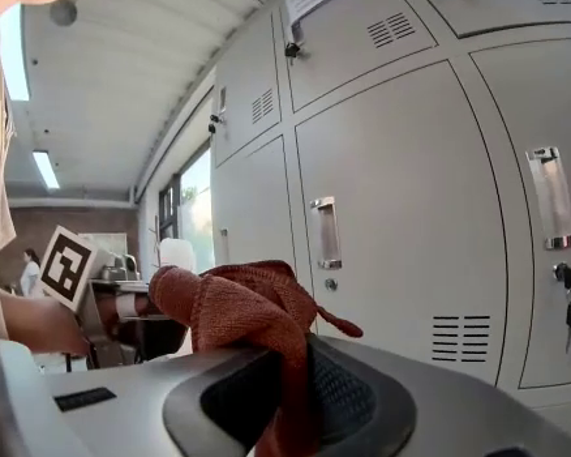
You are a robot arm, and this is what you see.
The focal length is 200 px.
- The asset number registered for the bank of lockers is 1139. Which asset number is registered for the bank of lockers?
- The registered asset number for the bank of lockers is 1139.
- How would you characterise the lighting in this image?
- The room is lit by daylight from the window together with bright ceiling lights.
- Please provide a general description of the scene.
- A dark gripper in the foreground holds a rust-red cloth in front of a wall of grey lockers. To the left, the room extends towards a window, some furniture and a person in a light top in the background. A black-and-white square marker is also visible on the left side.
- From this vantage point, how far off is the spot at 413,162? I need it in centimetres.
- about 20.7 cm
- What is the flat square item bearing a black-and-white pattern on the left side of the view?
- A fiducial marker
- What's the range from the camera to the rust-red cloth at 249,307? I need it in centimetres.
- about 9.5 cm
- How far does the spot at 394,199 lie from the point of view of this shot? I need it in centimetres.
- about 22.4 cm
